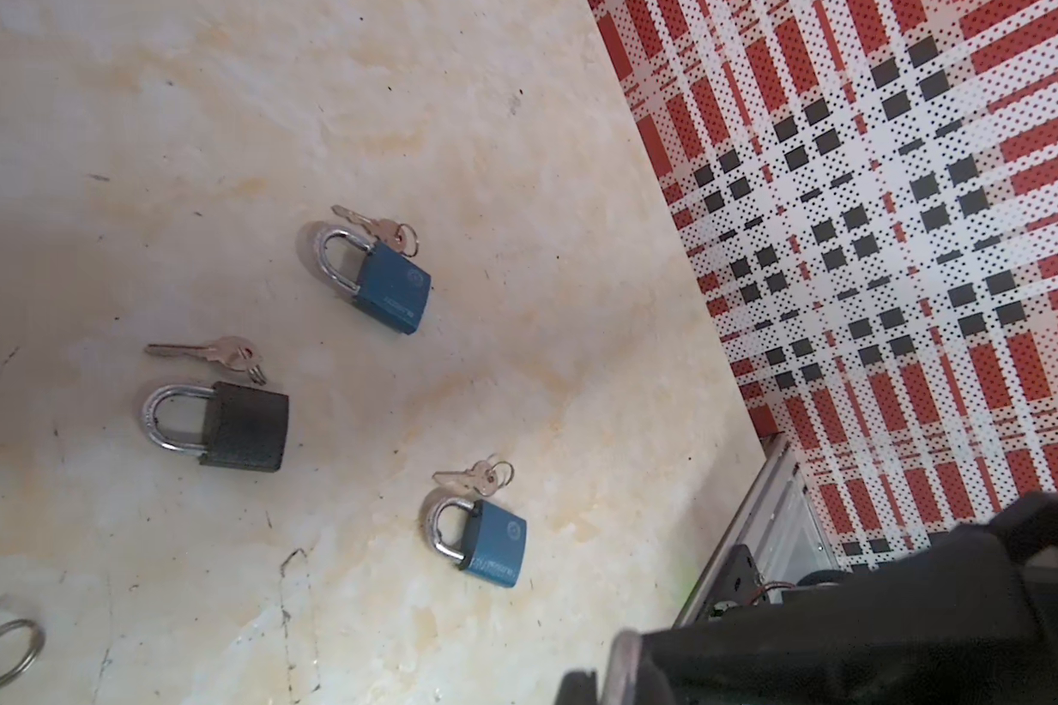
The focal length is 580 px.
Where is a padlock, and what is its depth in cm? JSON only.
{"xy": [247, 418], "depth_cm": 24.0}
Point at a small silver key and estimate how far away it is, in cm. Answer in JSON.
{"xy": [481, 479], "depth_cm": 34.0}
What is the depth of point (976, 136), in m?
0.54
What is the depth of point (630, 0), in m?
0.65
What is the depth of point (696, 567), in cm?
50.0
